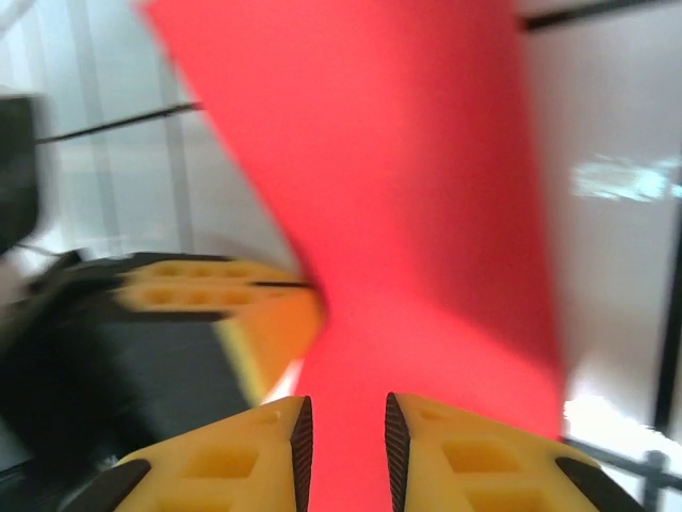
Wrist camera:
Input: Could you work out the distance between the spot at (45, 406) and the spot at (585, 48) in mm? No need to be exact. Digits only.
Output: 158
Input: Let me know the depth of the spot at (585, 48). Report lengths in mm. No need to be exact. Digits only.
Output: 88
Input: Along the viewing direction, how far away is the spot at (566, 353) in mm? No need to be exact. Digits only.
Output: 103
